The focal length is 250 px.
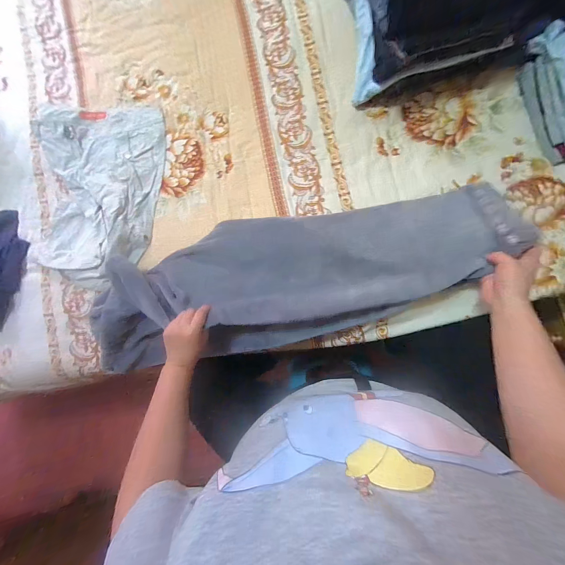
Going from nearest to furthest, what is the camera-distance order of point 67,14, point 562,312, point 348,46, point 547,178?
1. point 547,178
2. point 348,46
3. point 562,312
4. point 67,14

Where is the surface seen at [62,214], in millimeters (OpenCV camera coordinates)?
(-565, -174, 654)

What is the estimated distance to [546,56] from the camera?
0.469 m

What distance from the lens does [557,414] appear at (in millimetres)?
304

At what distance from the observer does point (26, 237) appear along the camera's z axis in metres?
0.662

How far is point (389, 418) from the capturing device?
25.9 cm

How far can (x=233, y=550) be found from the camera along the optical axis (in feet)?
0.620

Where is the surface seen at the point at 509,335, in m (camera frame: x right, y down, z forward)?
(0.330, 0.078, 0.369)

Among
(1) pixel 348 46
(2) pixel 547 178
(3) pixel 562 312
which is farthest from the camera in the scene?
(3) pixel 562 312

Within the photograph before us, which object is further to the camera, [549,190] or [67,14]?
[67,14]

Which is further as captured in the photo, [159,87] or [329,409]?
[159,87]

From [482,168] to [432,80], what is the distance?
9.31 inches

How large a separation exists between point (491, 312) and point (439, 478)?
1.000ft

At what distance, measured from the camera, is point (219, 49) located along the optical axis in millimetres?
643

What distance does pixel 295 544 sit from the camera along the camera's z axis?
186 mm

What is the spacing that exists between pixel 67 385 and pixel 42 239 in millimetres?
378

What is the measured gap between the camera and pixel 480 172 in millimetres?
516

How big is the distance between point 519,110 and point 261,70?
0.571 metres

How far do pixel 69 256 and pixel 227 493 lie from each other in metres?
0.673

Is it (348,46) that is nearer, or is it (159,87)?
(348,46)

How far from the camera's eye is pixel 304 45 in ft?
1.983

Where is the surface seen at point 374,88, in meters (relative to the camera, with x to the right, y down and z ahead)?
(0.196, -0.415, 0.544)

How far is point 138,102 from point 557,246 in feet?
3.309
